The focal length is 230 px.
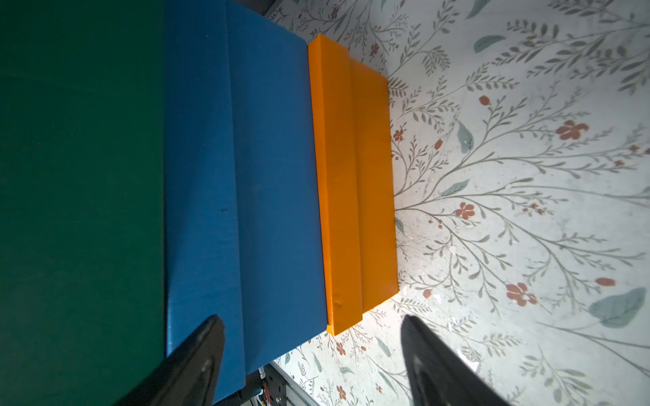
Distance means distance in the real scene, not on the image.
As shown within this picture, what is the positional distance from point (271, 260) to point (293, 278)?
2.6 cm

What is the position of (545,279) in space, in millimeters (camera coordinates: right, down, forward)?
(185, 60, 183)

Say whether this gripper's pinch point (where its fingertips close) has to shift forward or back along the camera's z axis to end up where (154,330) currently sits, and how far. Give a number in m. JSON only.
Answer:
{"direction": "forward", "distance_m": 0.024}

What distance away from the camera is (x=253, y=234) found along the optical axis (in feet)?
0.525

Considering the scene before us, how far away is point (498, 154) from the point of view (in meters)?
0.203

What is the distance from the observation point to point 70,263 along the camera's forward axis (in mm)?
100

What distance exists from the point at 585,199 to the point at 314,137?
0.688 ft

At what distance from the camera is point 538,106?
184mm

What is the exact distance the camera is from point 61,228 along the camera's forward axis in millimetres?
99

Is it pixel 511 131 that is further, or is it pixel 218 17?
pixel 511 131

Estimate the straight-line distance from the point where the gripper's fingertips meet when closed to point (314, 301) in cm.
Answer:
10.3

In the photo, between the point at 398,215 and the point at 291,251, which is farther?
the point at 398,215

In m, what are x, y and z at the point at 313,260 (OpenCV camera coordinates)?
(-0.001, 0.049, 0.197)

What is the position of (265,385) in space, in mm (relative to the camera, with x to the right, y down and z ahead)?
(-111, 387, 508)

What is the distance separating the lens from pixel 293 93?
198 millimetres

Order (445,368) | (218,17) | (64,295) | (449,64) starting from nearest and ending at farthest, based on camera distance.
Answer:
(445,368) < (64,295) < (218,17) < (449,64)

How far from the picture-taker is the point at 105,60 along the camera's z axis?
112 millimetres

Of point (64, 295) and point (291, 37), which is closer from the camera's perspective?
point (64, 295)

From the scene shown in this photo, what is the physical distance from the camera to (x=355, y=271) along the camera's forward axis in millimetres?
218

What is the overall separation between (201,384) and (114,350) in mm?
67

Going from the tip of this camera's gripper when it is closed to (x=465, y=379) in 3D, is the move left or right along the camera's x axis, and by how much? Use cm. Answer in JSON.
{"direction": "right", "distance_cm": 4.3}

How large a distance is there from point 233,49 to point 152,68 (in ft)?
0.192

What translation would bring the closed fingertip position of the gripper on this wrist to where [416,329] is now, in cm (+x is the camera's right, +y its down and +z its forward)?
(3.9, -0.3, -0.6)

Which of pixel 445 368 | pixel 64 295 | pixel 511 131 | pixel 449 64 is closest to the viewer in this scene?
pixel 445 368

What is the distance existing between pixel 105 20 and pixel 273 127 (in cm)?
10.2

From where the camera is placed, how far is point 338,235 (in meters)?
0.207
